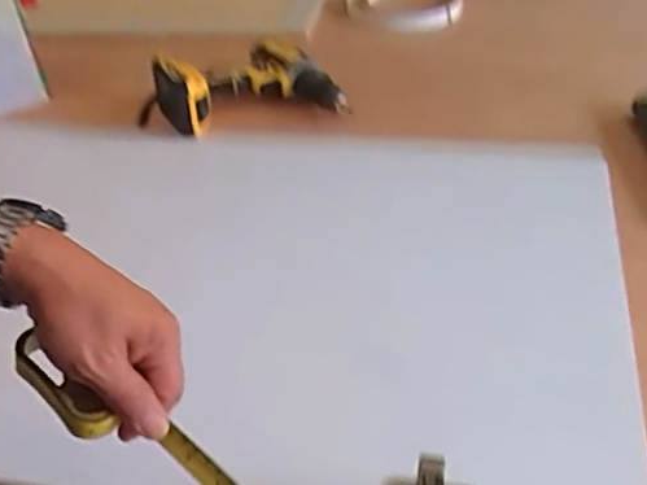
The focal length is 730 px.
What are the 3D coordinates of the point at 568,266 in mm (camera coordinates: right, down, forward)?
(282, 28, 826)

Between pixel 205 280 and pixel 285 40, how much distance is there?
0.367 meters

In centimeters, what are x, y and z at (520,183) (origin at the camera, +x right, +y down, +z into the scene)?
(22.5, -6.7, 82.0)

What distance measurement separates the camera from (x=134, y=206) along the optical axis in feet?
3.263

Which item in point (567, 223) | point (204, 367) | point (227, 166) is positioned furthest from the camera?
point (204, 367)

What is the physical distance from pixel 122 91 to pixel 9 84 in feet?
0.493

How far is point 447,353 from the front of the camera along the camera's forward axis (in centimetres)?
93.1

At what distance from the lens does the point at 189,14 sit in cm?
138.9

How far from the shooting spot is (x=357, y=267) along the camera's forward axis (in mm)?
927

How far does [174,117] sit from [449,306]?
0.431 m

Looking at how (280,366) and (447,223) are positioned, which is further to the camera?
(280,366)

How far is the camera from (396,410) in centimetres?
98.6

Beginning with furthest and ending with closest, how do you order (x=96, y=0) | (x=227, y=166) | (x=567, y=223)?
(x=96, y=0) > (x=227, y=166) > (x=567, y=223)

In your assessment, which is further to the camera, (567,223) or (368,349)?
(368,349)

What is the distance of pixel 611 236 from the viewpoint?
0.795 meters

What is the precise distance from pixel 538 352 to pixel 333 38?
0.681m

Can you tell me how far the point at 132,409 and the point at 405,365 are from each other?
0.578 m

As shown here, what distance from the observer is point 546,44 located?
138.2cm

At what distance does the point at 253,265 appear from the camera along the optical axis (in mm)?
979

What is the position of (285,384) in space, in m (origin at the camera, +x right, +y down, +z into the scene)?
(-0.053, 0.201, 1.031)

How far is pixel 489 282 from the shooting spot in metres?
0.873

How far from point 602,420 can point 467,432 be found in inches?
6.77

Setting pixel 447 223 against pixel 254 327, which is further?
pixel 254 327
